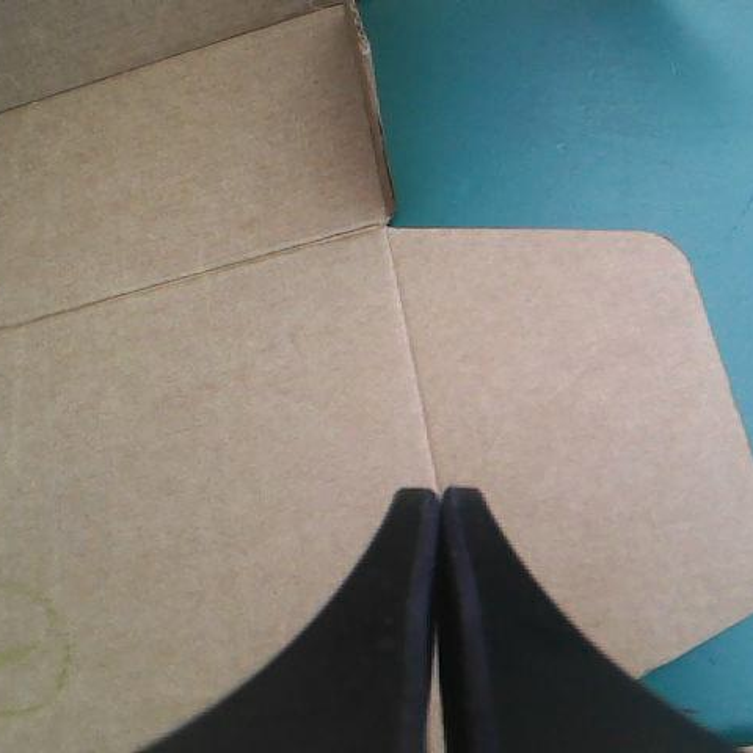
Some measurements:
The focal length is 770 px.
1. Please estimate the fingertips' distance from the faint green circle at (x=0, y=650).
The separation between the fingertips and the faint green circle at (x=0, y=650) measures 21.5 centimeters.
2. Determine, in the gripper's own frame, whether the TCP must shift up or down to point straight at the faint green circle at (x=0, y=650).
For pointing at the faint green circle at (x=0, y=650), the required vertical shift in the gripper's own frame is down.
